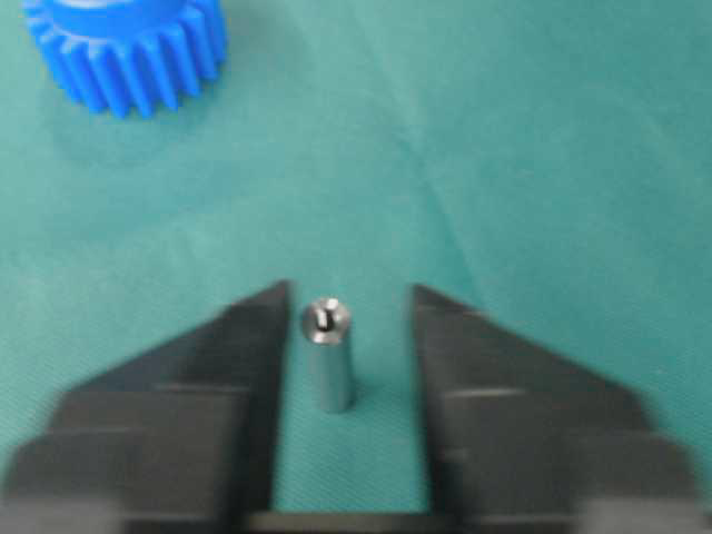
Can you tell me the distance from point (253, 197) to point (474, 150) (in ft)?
0.251

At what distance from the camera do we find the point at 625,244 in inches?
8.92

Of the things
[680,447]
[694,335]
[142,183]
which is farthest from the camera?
[142,183]

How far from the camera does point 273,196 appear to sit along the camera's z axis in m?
0.238

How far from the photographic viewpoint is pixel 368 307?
217 millimetres

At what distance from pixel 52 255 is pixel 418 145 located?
0.410 ft

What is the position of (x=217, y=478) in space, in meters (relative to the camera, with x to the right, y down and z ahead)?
(-0.017, 0.026, 0.093)

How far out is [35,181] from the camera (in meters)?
0.243

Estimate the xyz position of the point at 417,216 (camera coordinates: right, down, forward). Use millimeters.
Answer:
(21, -20, 233)

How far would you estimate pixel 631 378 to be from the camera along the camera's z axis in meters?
0.204

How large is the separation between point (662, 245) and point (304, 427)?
125 mm

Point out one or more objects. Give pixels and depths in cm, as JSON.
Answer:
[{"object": "shaft", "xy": [328, 354], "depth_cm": 16.2}, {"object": "gear", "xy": [124, 46], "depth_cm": 23.3}]

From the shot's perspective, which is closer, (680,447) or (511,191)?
(680,447)

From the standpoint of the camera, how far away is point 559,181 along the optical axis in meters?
0.239

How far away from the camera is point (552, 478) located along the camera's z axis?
80 mm

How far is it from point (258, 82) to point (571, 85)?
0.371ft

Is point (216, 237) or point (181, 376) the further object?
point (216, 237)

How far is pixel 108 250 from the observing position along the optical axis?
0.229m
